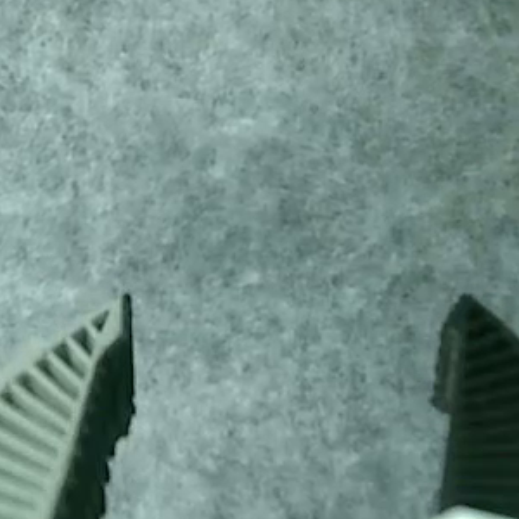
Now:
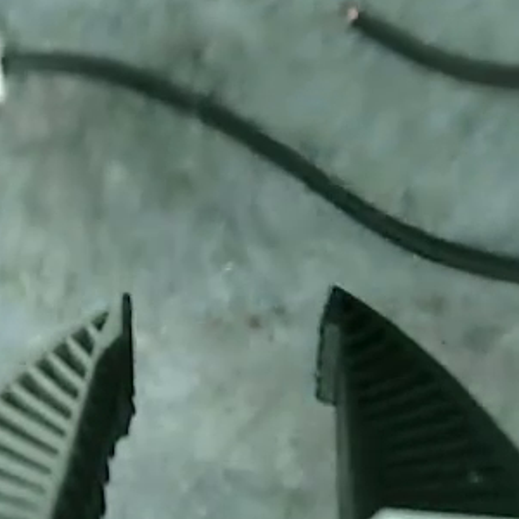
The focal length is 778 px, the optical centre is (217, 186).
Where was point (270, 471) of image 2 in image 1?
out of view
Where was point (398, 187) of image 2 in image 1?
out of view
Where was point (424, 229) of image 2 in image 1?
out of view
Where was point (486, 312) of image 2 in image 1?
out of view
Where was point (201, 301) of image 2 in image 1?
out of view
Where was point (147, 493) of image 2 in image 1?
out of view
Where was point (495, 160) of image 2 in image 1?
out of view
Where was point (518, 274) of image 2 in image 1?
out of view
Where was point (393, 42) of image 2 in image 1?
out of view
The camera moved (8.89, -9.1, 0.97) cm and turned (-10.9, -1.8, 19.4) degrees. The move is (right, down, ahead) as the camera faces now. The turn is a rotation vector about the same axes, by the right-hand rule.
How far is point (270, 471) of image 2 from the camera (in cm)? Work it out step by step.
In image 1: out of view, so can't triangulate
Depth: about 15.0 cm
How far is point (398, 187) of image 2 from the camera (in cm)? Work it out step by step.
In image 1: out of view, so can't triangulate
Depth: about 13.9 cm
